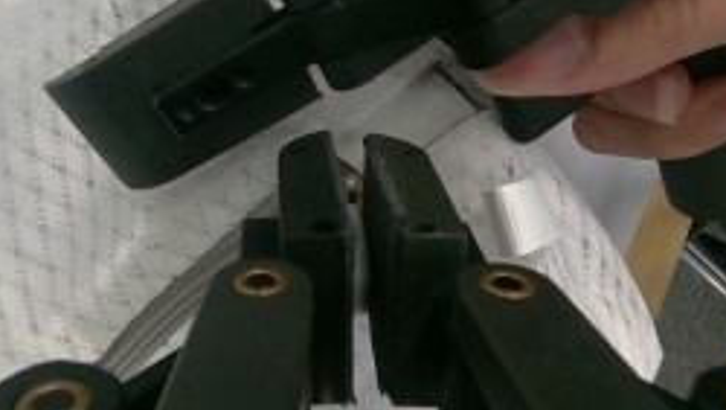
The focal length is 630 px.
Query: Not the pixel distance, the real one: how far is the small white tag at x=524, y=210 from pixel x=94, y=335? Answer in a sentence.
Result: Taking depth into account, the small white tag at x=524, y=210 and pixel x=94, y=335 are 3.8 in apart.
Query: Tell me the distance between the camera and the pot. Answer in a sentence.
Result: I can't answer that: there isn't a pot in the photo.
